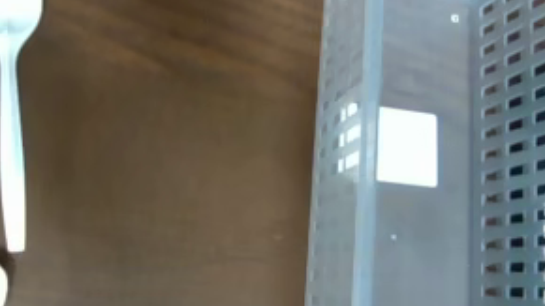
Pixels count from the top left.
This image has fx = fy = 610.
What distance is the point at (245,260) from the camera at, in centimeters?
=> It's roughly 33.4 centimeters from the lens.
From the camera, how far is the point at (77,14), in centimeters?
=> The point at (77,14) sits about 33.2 centimeters away.
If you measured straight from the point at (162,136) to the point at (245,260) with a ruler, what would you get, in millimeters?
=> It comes to 82 millimeters.
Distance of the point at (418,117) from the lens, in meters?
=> Somewhere near 0.385 meters.
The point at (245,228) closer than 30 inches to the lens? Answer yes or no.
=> yes
